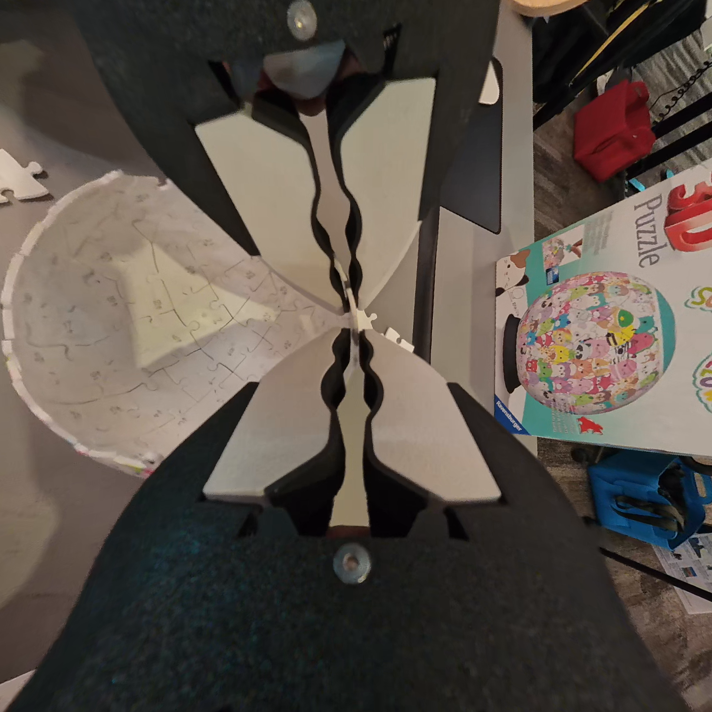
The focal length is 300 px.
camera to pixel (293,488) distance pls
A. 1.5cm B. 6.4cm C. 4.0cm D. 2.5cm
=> B.
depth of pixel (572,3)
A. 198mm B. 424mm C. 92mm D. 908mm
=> A.
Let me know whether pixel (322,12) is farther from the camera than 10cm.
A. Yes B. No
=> B.
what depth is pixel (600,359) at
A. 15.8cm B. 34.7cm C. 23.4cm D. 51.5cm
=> C.
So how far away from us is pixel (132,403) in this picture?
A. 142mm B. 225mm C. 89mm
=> A.
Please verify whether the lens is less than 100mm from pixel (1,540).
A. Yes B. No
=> B.
